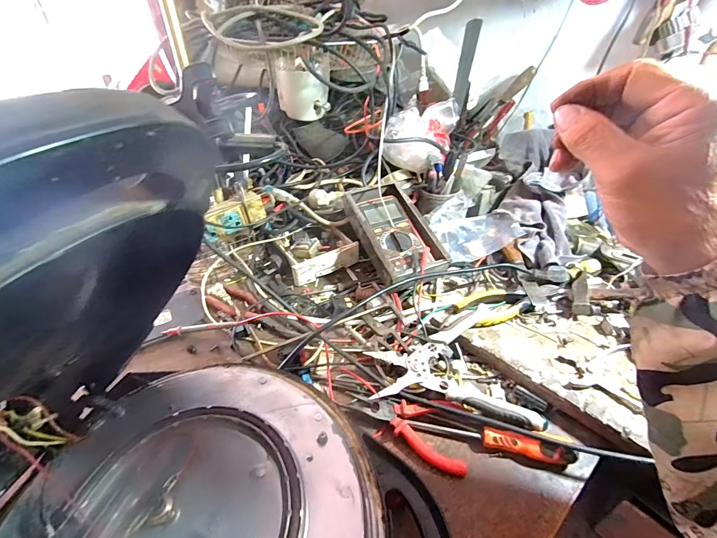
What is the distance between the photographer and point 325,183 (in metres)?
0.711

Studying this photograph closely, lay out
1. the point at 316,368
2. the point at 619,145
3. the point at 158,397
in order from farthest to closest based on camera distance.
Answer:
the point at 316,368 > the point at 158,397 > the point at 619,145

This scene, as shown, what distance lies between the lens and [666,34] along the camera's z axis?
0.584m

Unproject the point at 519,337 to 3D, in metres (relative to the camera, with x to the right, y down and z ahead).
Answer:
(0.218, 0.092, 0.475)

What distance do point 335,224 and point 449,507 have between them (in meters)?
0.450

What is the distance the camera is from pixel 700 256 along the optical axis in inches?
7.98

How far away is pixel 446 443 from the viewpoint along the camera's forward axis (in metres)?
0.388

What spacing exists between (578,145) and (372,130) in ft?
1.731

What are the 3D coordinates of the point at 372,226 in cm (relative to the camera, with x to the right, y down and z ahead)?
(2.3, -7.3, 58.9)

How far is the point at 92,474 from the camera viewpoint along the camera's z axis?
0.278 metres

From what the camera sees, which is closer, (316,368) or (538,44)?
(316,368)

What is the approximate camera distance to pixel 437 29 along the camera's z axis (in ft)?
2.670

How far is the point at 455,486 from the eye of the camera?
0.369 meters

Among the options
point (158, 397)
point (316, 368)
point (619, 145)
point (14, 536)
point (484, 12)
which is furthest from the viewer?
point (484, 12)

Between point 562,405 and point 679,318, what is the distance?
23.5cm

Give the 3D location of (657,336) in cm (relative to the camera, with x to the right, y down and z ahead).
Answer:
(19.4, 4.4, 23.1)

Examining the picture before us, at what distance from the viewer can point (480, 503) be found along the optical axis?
1.179 ft

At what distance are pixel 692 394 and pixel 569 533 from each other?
1093 mm

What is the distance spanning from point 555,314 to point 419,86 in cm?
57.6

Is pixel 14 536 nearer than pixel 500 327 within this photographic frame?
Yes

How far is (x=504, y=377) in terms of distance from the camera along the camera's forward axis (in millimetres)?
452

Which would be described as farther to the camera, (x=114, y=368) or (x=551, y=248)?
(x=551, y=248)

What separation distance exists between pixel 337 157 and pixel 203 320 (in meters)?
0.504
